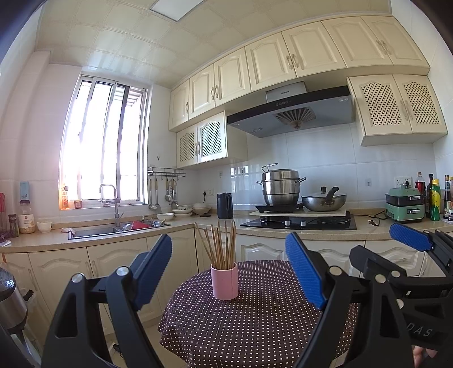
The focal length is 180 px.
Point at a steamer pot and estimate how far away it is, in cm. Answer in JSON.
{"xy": [280, 188], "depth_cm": 115.7}
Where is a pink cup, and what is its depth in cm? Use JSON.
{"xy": [224, 280], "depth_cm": 46.1}
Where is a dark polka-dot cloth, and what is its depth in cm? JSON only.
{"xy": [254, 325], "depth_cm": 33.1}
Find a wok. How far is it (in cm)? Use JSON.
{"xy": [324, 199], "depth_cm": 90.3}
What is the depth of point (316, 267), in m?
0.079
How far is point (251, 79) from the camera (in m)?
1.170
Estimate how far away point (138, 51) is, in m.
1.101
